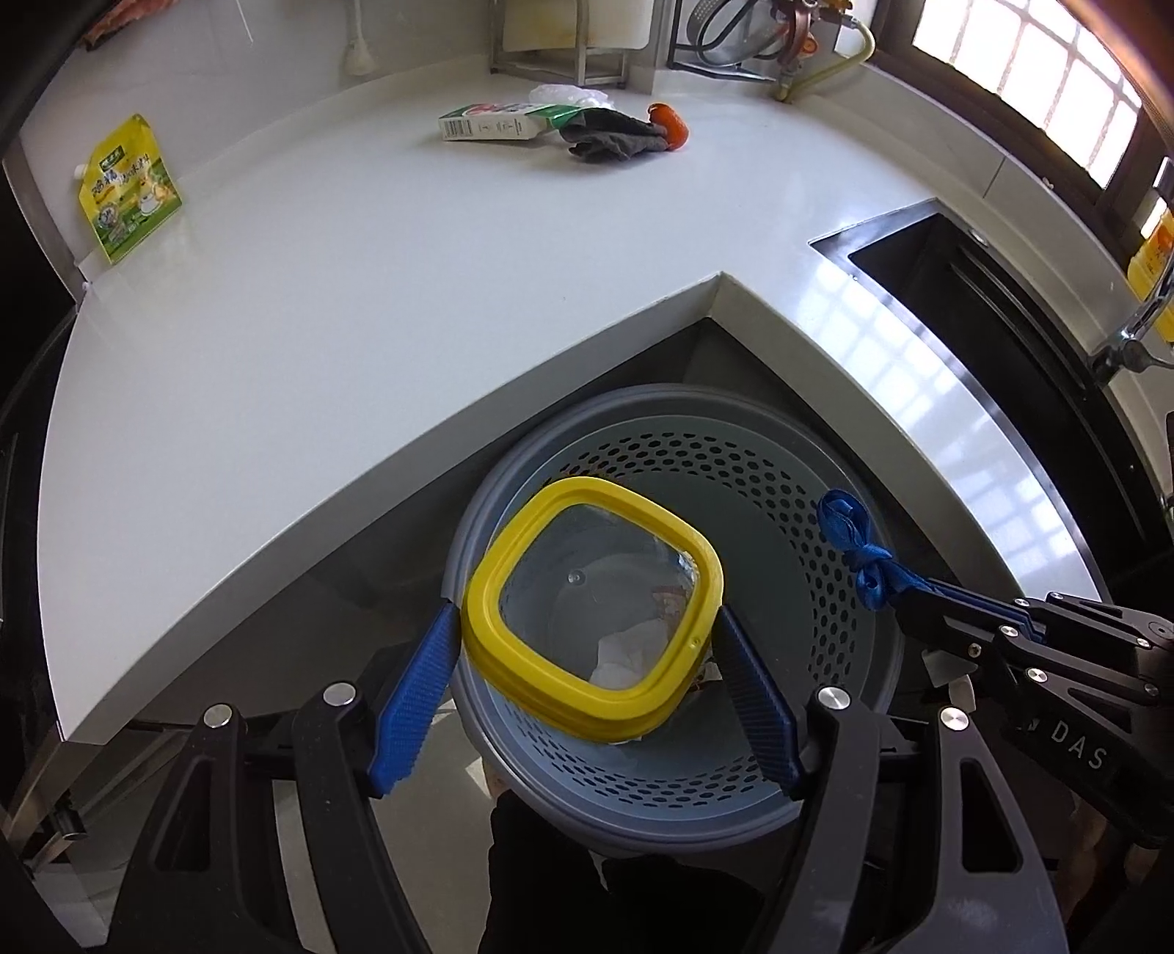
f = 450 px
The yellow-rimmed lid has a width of 6 cm.
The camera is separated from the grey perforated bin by 31 cm.
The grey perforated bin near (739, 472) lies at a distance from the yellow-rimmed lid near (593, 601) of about 22 cm.
